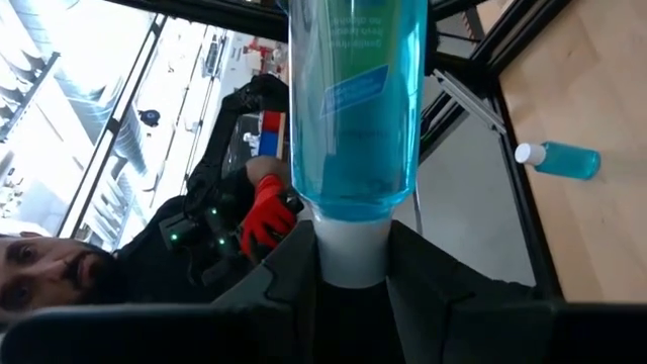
What's the span of the small blue bottle near (561, 159) along its longest direction? In centimetres, please. Use a full sentence. -> The longest visible dimension of the small blue bottle near (561, 159) is 9.8 cm.
what depth is the table near (586, 238) at
In centimetres, please. Use a full sentence. -> The camera is separated from the table near (586, 238) by 37.0 cm.
Let's figure out how wide the small blue bottle near (561, 159) is. In centimetres, please. Use a full sentence. -> A grasp on the small blue bottle near (561, 159) requires a jaw opening of about 3.6 cm.
